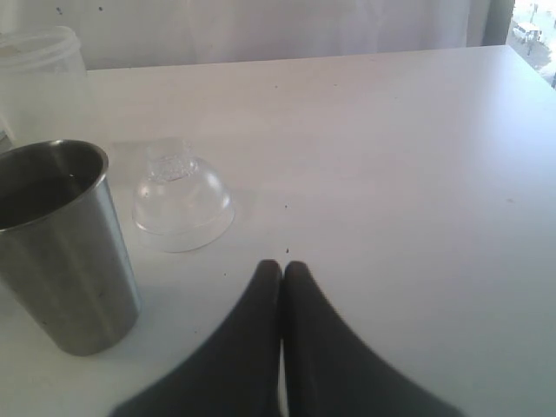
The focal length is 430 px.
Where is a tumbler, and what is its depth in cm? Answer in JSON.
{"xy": [61, 244], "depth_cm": 22.9}
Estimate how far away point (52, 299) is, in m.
0.253
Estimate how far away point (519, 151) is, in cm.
45.4
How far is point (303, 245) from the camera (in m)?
0.367
